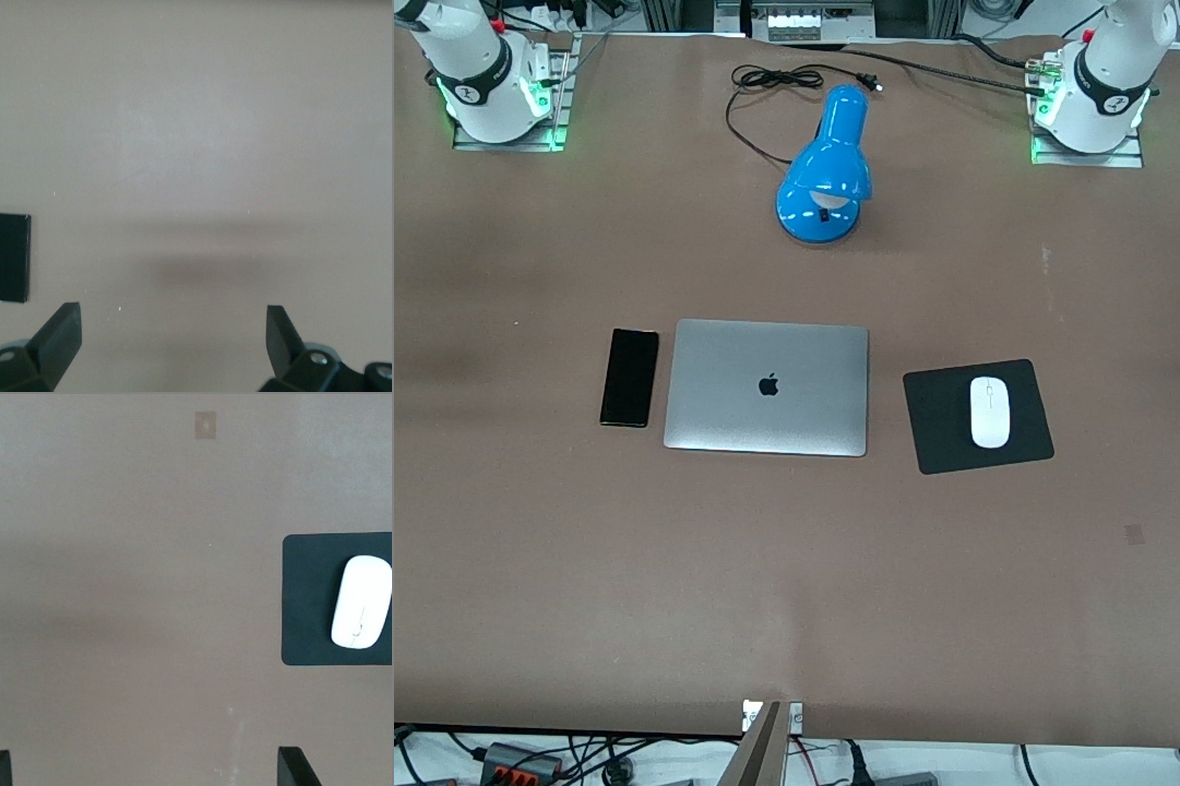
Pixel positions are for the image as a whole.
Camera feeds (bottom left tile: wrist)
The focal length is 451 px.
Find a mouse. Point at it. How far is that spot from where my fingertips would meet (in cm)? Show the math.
Where the fingertips would meet: at (147, 756), depth ≈ 16.4 cm
Mouse: at (361, 602), depth ≈ 51.4 cm
Ahead = object depth − fingertip depth = 51.4 − 16.4 = 35.0 cm
Right of the fingertips ≈ 22.4 cm
Down from the fingertips ≈ -4.5 cm
Straight-line distance = √(ahead² + right² + down²) = √(35.0² + 22.4² + (-4.5)²) = 41.8 cm
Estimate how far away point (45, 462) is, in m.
0.533
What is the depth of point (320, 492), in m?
0.516
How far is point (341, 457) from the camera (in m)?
0.507
